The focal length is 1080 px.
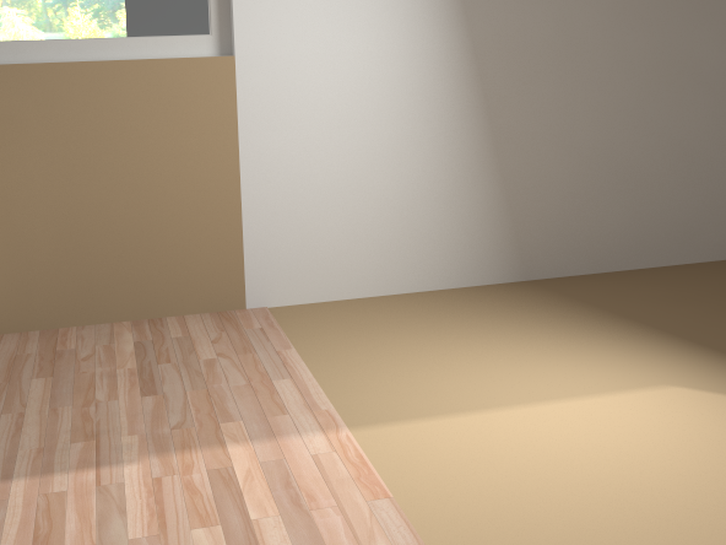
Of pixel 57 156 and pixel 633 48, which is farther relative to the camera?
pixel 633 48

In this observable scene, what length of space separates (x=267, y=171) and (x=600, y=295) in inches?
72.6

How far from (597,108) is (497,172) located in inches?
27.3

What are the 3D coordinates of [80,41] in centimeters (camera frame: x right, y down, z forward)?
(-140, -114, 531)

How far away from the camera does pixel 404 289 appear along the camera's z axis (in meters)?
5.88

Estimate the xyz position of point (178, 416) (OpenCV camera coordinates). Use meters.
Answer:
(-0.68, 0.52, 4.16)

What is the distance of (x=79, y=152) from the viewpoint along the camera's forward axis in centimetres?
534

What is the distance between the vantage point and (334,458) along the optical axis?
3.69 m

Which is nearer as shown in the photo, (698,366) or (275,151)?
(698,366)

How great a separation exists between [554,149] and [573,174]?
187mm

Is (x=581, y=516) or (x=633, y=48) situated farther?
(x=633, y=48)

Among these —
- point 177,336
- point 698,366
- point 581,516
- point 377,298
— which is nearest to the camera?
point 581,516

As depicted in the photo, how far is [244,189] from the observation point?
5.57 m

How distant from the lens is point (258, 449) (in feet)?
12.5

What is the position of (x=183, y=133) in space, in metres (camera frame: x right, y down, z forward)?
(-0.90, -0.70, 5.44)

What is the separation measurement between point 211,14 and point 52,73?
32.8 inches

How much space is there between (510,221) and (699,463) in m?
2.63

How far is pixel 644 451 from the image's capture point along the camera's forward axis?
142 inches

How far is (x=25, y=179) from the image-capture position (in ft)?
17.4

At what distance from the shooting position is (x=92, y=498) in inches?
137

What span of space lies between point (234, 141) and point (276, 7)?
71cm

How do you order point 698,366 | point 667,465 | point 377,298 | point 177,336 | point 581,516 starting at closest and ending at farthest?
point 581,516 → point 667,465 → point 698,366 → point 177,336 → point 377,298

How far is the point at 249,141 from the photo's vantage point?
5.52 m
